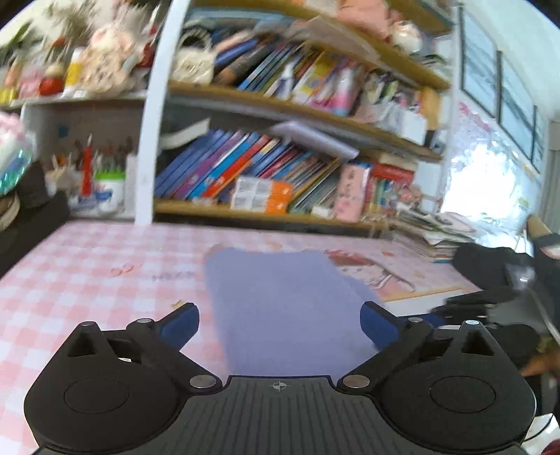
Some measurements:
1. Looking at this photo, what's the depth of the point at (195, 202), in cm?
61.5 cm
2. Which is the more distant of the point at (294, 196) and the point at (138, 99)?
the point at (294, 196)
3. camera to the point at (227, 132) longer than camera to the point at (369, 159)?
nope
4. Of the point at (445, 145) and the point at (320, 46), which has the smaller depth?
the point at (320, 46)
